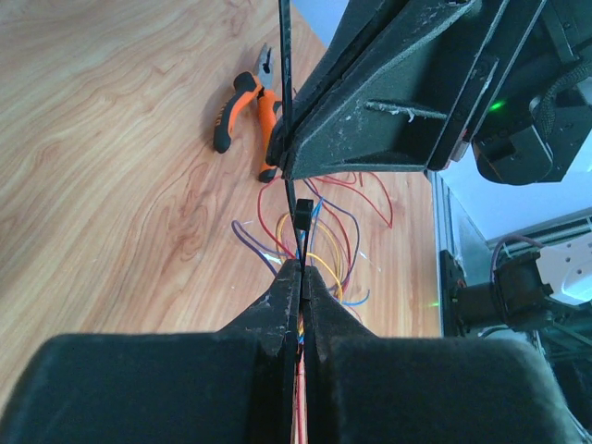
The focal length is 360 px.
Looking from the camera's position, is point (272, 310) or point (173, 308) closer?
point (272, 310)

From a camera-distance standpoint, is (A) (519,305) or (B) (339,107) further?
(A) (519,305)

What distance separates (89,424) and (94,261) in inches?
7.30

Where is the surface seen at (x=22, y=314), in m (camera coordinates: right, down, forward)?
(-0.125, 0.040, 0.160)

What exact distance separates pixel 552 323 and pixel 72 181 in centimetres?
53.1

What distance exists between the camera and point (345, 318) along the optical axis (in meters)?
0.088

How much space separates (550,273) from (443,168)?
0.373m

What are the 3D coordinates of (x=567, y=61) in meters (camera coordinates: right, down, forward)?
(0.098, -0.060, 0.131)

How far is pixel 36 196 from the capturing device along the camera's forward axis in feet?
0.591

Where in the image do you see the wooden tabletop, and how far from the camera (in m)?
(112, 185), 0.213 m

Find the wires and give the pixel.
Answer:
(324, 244)

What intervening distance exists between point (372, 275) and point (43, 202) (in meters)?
0.310

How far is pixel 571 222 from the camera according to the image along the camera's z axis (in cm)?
76.3

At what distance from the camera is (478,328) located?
1.672ft

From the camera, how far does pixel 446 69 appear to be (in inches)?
5.29

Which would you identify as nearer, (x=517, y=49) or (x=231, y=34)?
(x=517, y=49)

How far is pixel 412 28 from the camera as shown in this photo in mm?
113

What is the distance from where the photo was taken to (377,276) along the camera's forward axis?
16.09 inches

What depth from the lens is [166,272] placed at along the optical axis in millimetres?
219
